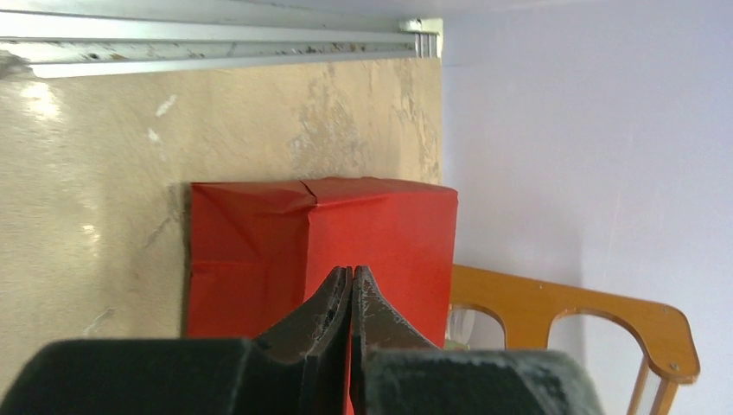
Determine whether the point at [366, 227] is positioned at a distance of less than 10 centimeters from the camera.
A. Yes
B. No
B

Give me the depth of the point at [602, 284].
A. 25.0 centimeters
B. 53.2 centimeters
B

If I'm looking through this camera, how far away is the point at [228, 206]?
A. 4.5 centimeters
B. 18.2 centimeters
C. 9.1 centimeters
B

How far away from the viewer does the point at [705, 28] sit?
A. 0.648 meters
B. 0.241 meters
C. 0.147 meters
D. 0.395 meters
D

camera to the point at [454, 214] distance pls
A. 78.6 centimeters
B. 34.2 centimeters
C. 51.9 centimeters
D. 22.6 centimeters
B

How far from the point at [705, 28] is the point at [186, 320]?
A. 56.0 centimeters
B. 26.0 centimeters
A

